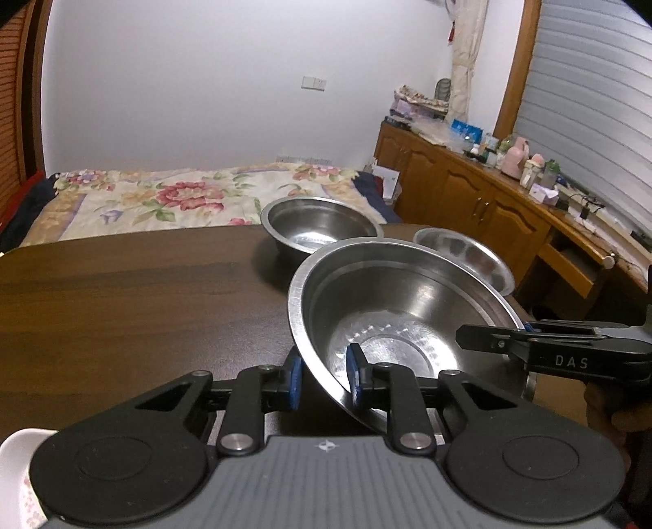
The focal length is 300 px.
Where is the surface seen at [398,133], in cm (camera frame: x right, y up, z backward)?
(48.7, 105.3, -192.8)

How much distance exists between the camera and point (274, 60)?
1.573 metres

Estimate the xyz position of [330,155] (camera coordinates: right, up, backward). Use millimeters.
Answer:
(8, 965, -2174)

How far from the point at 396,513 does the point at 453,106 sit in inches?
90.36

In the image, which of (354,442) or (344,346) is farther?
(344,346)

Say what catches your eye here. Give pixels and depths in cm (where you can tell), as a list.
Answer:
- floral cover (183, 191): 102.0 cm
- cluttered wooden cabinet (469, 187): 141.6 cm
- white floral dish (16, 468)
- large steel bowl (408, 309): 24.7 cm
- dark wooden table (122, 293): 23.6 cm

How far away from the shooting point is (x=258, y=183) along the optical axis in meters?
1.193

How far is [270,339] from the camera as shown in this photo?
237 millimetres

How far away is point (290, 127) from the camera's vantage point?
76.26 inches

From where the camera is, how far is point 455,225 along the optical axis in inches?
60.72

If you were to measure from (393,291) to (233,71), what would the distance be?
6.547 ft

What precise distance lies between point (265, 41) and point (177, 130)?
0.829m

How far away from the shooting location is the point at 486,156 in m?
1.531

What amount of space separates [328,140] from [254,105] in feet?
2.039

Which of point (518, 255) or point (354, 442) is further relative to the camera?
point (518, 255)

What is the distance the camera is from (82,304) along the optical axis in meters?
0.211

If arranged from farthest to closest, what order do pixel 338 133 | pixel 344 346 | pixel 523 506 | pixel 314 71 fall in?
pixel 338 133, pixel 314 71, pixel 344 346, pixel 523 506

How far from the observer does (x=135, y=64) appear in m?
1.223
